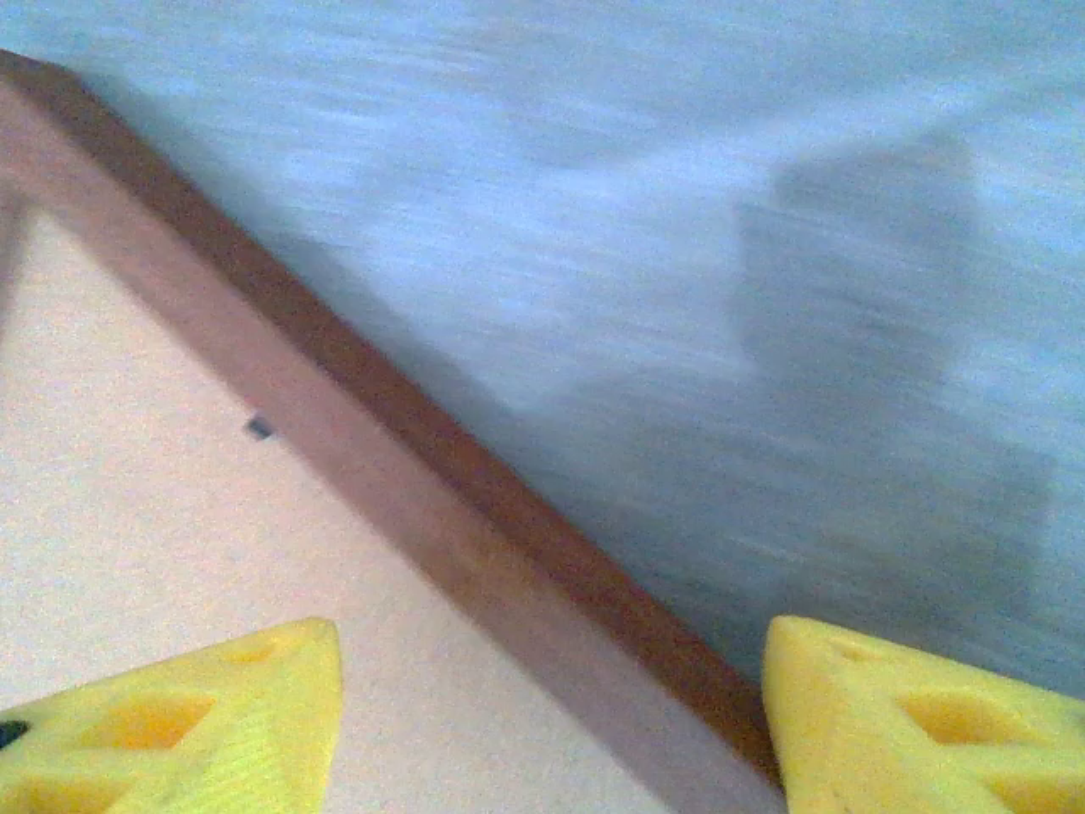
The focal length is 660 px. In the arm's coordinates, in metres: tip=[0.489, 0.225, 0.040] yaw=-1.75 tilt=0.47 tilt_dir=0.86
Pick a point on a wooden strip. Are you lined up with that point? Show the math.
Wooden strip: pixel (646, 685)
Going straight down, the gripper lands at: (552, 650)
Offset right in the image ≈ 0.015 m
Offset up in the image ≈ 0.001 m
Image right, in the arm's axes = (cos(yaw), sin(yaw)) = (cos(-1.75), sin(-1.75)) = (-0.178, -0.984)
Image up, in the arm's axes = (-sin(yaw), cos(yaw)) = (0.984, -0.178)
Move = offset right * image right + offset up * image up = 0.015 * (-0.178, -0.984) + 0.001 * (0.984, -0.178) = (-0.002, -0.015) m
Target = tip + move = (0.489, 0.225) + (-0.002, -0.015) = (0.487, 0.210) m
Length of the move = sqrt((-0.002)^2 + (-0.015)^2) = 0.015 m
Lined up (within 0.02 m)? 0.015 < 0.02, so yes
